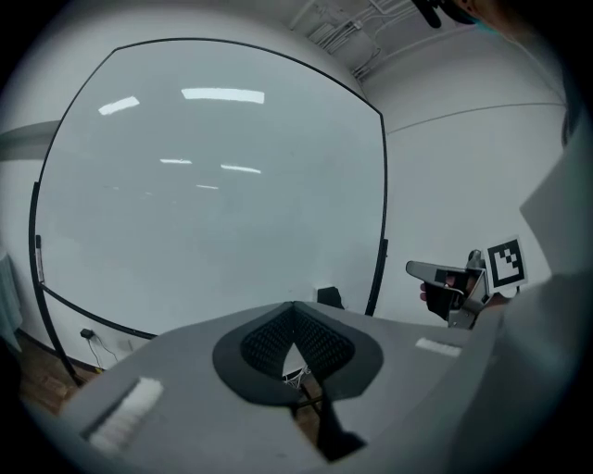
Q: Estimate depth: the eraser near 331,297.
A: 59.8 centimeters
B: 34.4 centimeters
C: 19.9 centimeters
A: B: 34.4 centimeters
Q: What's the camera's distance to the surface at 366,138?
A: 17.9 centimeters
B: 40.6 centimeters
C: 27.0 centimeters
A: B: 40.6 centimeters
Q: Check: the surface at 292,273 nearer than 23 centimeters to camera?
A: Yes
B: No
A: B: No
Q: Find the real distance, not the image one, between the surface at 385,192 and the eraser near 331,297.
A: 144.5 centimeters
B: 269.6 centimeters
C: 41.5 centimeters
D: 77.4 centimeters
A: C: 41.5 centimeters
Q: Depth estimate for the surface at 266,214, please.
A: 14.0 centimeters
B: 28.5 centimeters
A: B: 28.5 centimeters
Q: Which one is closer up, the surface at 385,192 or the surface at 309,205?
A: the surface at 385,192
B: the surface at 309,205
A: B: the surface at 309,205
